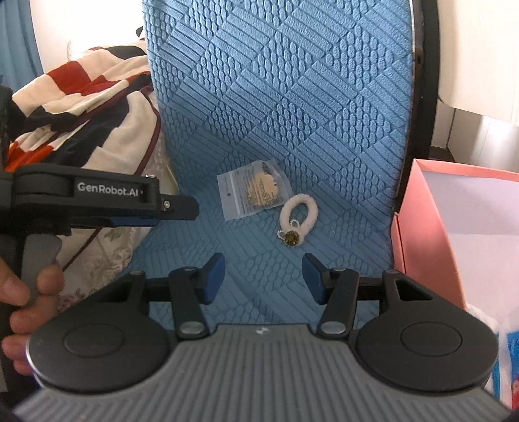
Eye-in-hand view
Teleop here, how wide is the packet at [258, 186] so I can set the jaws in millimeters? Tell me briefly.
74 millimeters wide.
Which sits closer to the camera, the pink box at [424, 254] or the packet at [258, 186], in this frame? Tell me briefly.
The pink box, it seems.
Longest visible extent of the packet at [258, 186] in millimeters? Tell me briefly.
109 millimeters, roughly.
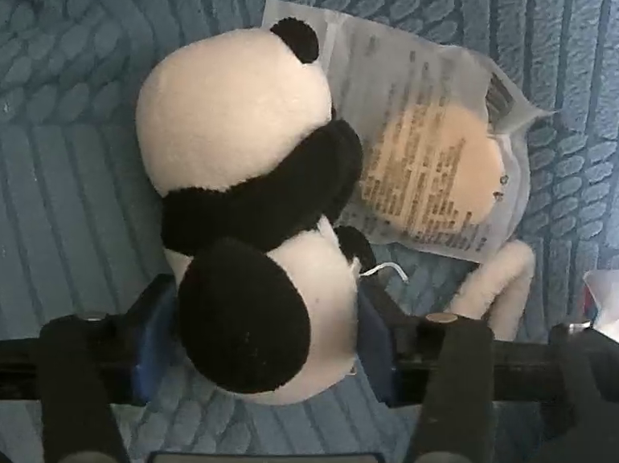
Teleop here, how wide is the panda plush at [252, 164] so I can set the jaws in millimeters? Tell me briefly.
49 millimeters wide.
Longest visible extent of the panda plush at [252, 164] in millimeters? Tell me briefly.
96 millimeters, roughly.
